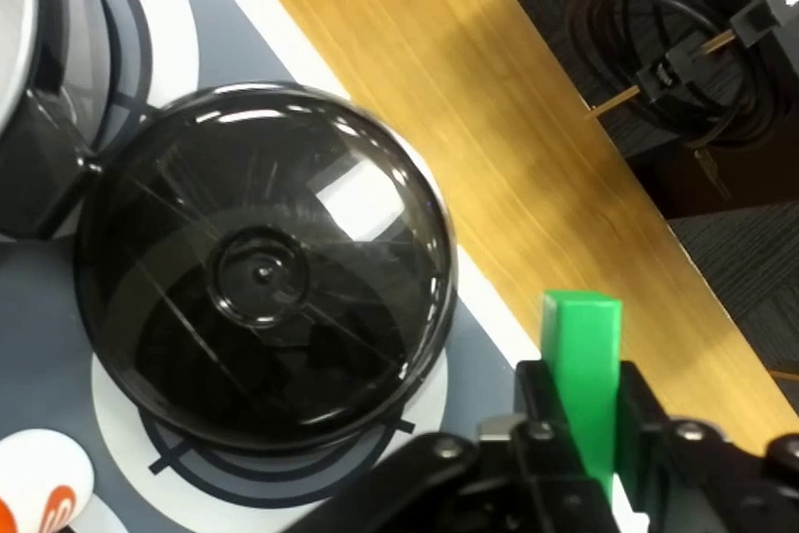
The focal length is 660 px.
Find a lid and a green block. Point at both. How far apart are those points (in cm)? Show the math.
Lid: pixel (265, 241), depth ≈ 20.3 cm
Green block: pixel (580, 313), depth ≈ 16.3 cm
Difference across the image ≈ 9.3 cm
Depth difference = 20.3 - 16.3 = 4.0 cm
Distance = sqrt(difference across the image^2 + depth difference^2) = sqrt(9.3^2 + 4.0^2) = 10.1 cm
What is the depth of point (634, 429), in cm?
14.8
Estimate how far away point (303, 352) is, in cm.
21.1
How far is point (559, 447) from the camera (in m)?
0.123
